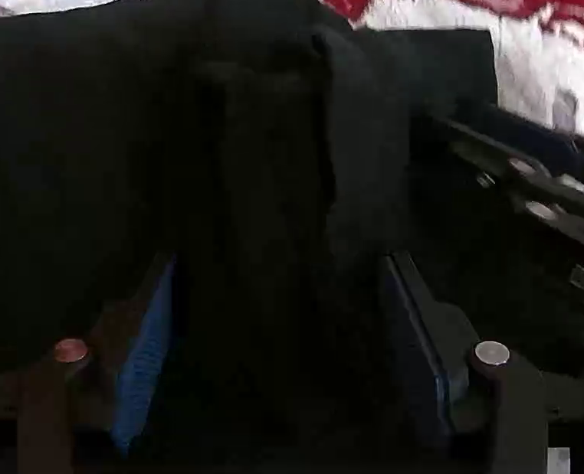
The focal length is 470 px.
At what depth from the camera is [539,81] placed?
254mm

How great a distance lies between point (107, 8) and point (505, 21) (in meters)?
0.263

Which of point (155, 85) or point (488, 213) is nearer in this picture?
point (155, 85)

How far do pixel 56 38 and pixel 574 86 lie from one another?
1.105 feet

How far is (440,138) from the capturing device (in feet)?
0.515

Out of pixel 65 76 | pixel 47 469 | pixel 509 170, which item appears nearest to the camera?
pixel 47 469

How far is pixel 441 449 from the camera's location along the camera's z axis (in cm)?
7.3

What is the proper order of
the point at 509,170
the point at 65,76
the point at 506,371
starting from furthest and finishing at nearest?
the point at 509,170
the point at 65,76
the point at 506,371

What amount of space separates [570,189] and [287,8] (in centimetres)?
10.3

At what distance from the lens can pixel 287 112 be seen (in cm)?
11.7

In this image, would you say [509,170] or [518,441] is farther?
[509,170]

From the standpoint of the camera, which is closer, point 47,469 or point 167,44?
point 47,469

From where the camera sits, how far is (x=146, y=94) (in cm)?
11.6

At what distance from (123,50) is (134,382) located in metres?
0.087

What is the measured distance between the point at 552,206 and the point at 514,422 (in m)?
0.075

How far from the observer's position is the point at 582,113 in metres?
0.286

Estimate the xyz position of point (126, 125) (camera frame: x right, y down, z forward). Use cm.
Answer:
(-4.3, -2.7, 11.3)

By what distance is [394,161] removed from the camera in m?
0.125

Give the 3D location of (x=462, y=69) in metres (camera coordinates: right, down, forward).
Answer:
(0.071, -0.067, 0.178)

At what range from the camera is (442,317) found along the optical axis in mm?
93

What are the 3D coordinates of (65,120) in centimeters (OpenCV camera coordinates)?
(-5.7, -2.7, 10.6)

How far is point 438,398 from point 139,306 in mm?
60

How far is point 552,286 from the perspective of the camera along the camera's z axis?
0.111 metres
